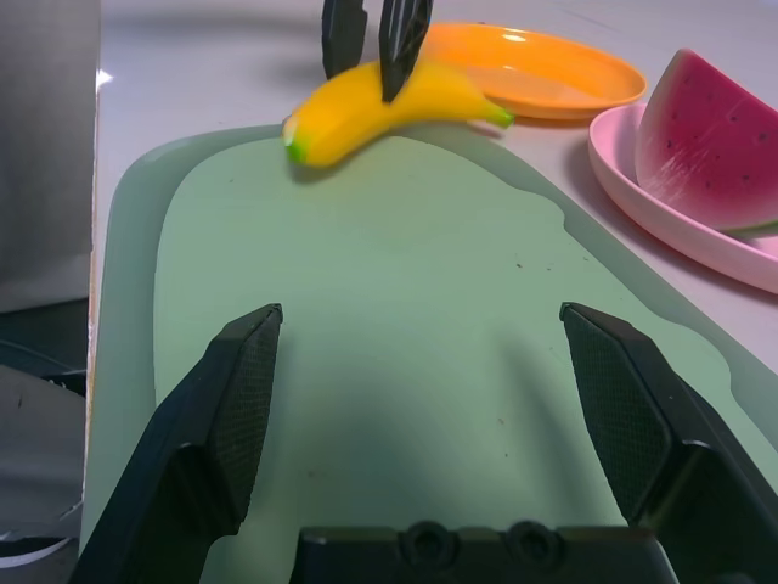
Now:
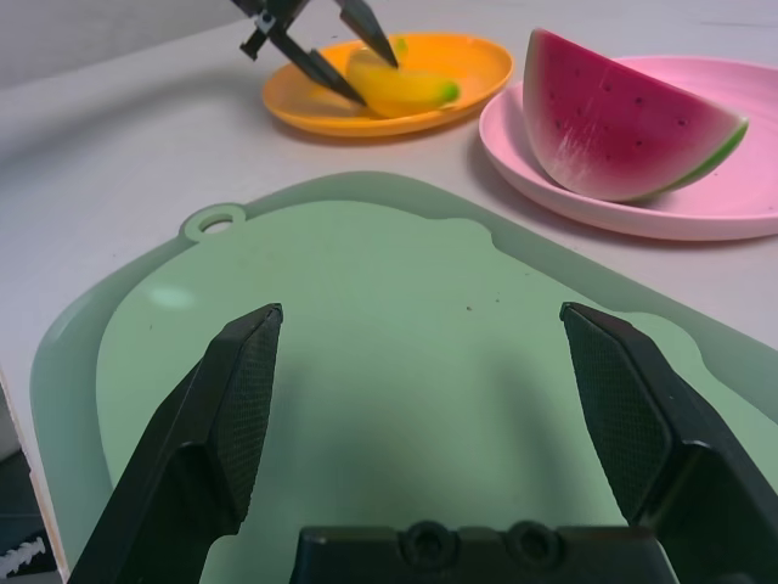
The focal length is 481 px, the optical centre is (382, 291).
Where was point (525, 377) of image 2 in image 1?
[554, 335]
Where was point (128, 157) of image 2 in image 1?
[259, 53]
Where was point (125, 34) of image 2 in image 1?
out of view
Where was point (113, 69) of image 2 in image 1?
out of view
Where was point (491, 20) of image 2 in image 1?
[636, 54]
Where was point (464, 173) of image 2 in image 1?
[560, 165]
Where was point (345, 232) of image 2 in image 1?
[432, 172]
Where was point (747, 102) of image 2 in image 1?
out of view
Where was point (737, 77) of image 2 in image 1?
out of view
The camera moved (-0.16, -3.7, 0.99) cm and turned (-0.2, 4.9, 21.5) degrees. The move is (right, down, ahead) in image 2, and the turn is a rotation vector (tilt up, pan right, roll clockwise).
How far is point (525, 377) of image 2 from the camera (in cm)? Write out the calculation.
In image 1: (554, 335)
Lens distortion: small
With the camera's turn undone = (554, 335) rotated by (0.2, -4.9, -21.5) degrees = (513, 275)
Shift in y = 275 − 377 = -102 px
Pixels from centre = 275 − 291 = -16 px
Depth = (focal length × move down − pixels from centre × move ahead) / shift = (481 × (-3.7) − (-16) × 0.99) / (-102) = (-1779.7 − (-15.84)) / (-102) = -1763.86 / (-102) = 17.3 cm
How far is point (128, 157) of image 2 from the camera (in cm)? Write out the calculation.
In image 1: (259, 53)
Lens distortion: small
With the camera's turn undone = (259, 53) rotated by (0.2, -4.9, -21.5) degrees = (132, 115)
Shift in y = 115 − 157 = -42 px
Pixels from centre = 115 − 291 = -176 px
Depth = (focal length × move down − pixels from centre × move ahead) / shift = (481 × (-3.7) − (-176) × 0.99) / (-42) = (-1779.7 − (-174.24)) / (-42) = -1605.46 / (-42) = 38.2 cm
